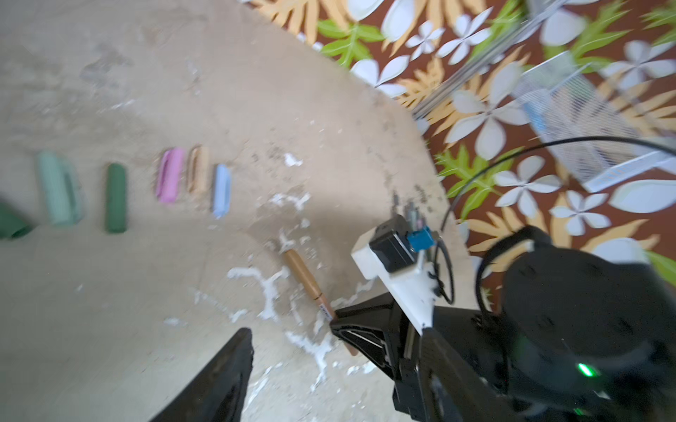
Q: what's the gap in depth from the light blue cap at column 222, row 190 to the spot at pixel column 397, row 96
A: 54.9 cm.
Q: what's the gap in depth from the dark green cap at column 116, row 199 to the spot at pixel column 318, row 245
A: 13.6 cm.
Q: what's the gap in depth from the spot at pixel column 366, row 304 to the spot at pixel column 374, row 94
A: 43.4 cm.
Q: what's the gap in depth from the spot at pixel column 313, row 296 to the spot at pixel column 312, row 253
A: 6.8 cm.
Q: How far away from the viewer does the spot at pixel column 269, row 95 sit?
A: 39.4 cm.
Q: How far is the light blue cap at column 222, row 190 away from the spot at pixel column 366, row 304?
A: 19.6 cm.
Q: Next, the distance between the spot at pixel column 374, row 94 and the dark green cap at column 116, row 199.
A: 64.0 cm.
